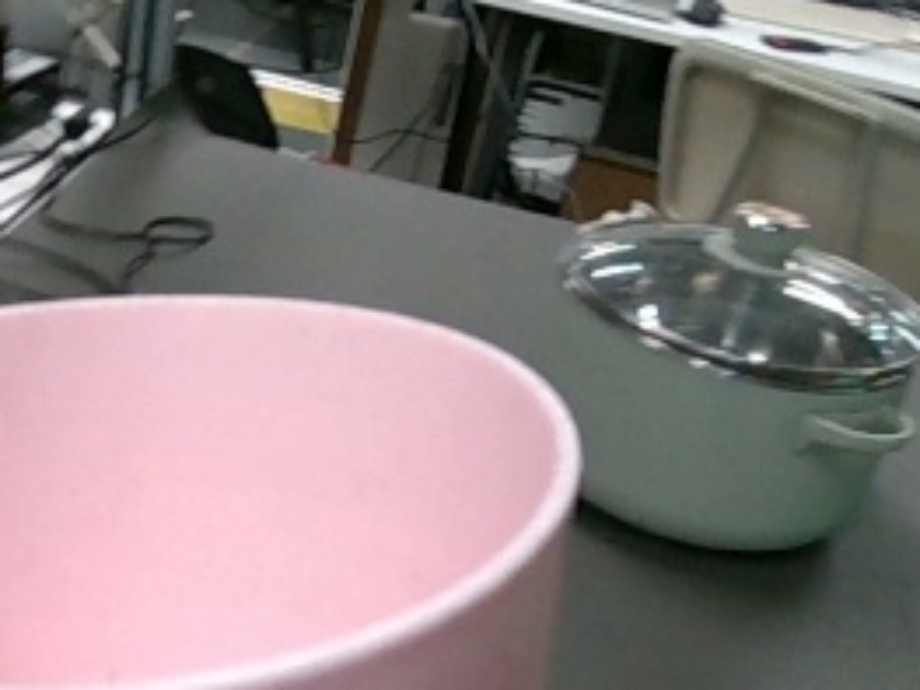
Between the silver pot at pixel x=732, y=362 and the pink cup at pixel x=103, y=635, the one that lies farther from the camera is the silver pot.
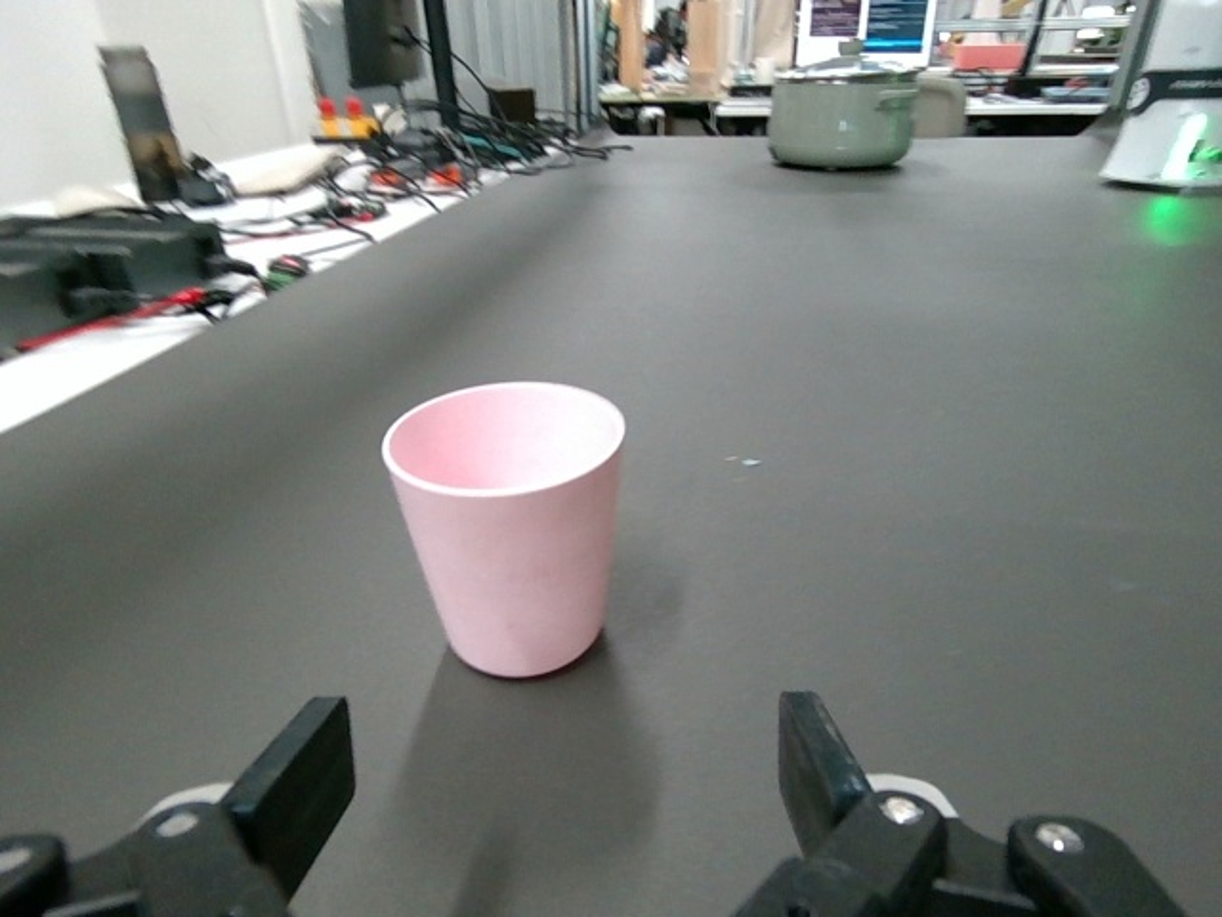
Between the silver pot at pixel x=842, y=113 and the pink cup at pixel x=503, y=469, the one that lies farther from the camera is the silver pot.
